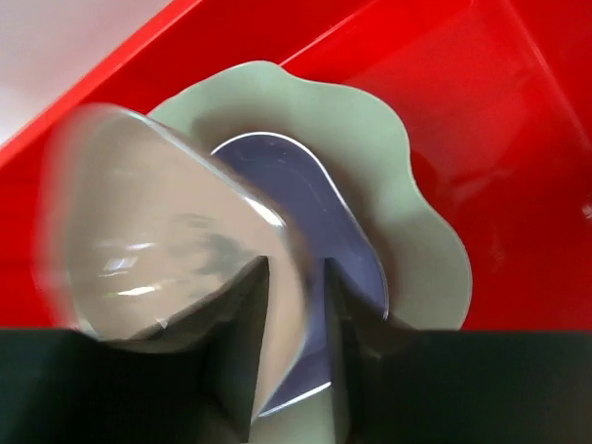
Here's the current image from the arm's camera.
Checking: how far is pixel (146, 385) from my camera right now in cm? Leave out the unit. -> 4.7
In this picture, how far from the camera is pixel (245, 71) in cm? Leave out the unit. -> 19.2
I need to know: is pixel (498, 94) nearer the camera than pixel (414, 193) is? Answer yes or no. -> no
Measure pixel (474, 46) to pixel (229, 308), straight line. Give it in cm. Leave out the unit. -> 20.0
Distance of pixel (258, 224) from camera < 30 cm? Answer yes or no. -> yes
Pick the nearer of pixel (229, 308) and pixel (474, 46). -> pixel (229, 308)
